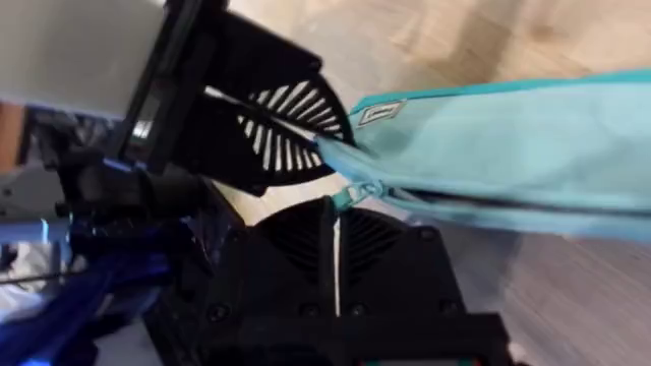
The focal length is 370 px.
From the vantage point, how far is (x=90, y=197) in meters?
0.367

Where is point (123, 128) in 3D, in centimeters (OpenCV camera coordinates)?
(-9.3, -2.2, 16.8)

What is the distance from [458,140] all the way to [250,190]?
11.6 centimetres

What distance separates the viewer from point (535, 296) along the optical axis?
9.57 inches

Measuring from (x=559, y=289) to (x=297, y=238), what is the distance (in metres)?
0.185

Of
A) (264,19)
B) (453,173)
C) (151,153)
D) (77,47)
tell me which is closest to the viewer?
(77,47)

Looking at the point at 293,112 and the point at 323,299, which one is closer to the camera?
the point at 323,299

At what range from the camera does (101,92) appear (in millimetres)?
152

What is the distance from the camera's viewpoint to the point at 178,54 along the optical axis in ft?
0.548

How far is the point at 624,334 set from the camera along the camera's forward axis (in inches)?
8.49

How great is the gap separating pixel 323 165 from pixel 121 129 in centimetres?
11.0

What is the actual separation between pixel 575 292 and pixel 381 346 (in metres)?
0.194

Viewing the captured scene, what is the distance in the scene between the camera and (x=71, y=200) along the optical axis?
0.360 meters

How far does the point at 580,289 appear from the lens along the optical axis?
22.8cm

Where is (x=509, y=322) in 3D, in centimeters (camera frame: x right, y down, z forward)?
(12.2, 9.9, 25.4)

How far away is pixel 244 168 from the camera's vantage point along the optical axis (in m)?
0.203

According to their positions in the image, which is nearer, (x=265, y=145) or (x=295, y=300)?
(x=295, y=300)

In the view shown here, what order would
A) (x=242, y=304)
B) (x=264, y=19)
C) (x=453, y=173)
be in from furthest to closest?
(x=264, y=19) > (x=453, y=173) > (x=242, y=304)

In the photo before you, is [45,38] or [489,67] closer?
[45,38]

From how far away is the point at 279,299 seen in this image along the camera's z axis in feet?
0.386

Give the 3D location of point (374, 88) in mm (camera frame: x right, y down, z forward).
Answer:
(37, -74, 310)

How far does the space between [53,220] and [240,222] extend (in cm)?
17.4

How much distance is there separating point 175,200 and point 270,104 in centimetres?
26.9
